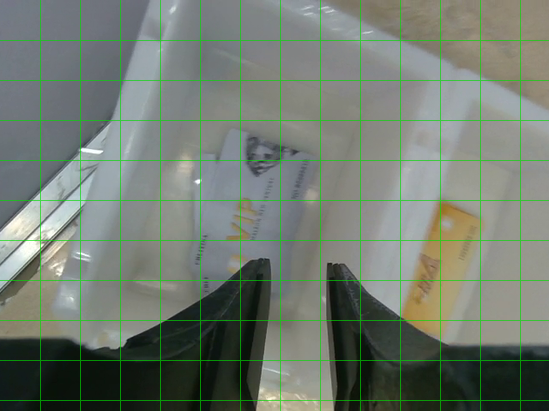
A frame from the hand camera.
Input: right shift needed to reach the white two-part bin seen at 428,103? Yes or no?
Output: Yes
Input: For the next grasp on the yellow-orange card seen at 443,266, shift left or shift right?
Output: Right
